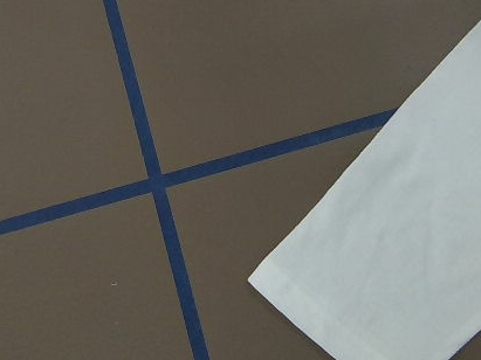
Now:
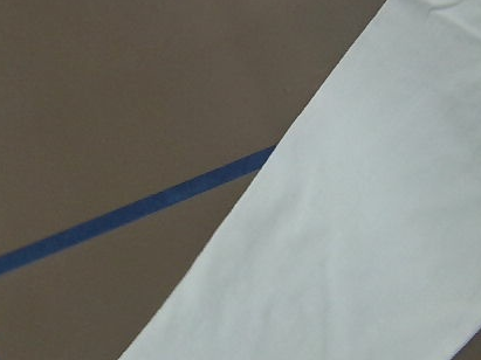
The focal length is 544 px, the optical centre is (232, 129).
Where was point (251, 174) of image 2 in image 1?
[375, 129]
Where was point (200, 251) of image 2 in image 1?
[332, 185]
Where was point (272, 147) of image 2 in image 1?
[393, 110]
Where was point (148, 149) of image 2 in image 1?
[296, 102]
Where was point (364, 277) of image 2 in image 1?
[461, 219]
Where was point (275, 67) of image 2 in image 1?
[402, 48]
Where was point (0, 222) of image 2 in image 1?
[182, 145]
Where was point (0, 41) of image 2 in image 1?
[188, 8]
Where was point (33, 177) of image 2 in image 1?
[208, 114]
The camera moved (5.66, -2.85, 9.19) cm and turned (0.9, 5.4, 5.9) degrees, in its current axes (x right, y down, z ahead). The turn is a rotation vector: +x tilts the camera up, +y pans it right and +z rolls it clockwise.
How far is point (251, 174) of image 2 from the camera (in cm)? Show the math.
Match in image 1: (375, 129)
Lens distortion: small
Without the rotation = (375, 129) rotated by (-0.9, -5.4, -5.9) degrees = (321, 126)
Disparity in x = 321 - 251 = 70 px
Pixels from centre = 321 - 232 = 89 px
Depth = (focal length × move right - pixels from centre × move ahead) / disparity = (544 × 5.66 - 89 × 9.19) / 70 = (3079.04 - 817.91) / 70 = 2261.13 / 70 = 32.3 cm
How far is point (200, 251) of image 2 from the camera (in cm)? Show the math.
Match in image 1: (332, 185)
Lens distortion: small
Without the rotation = (332, 185) rotated by (-0.9, -5.4, -5.9) degrees = (286, 185)
Disparity in x = 286 - 200 = 86 px
Pixels from centre = 286 - 232 = 54 px
Depth = (focal length × move right - pixels from centre × move ahead) / disparity = (544 × 5.66 - 54 × 9.19) / 86 = (3079.04 - 496.26) / 86 = 2582.78 / 86 = 30.0 cm
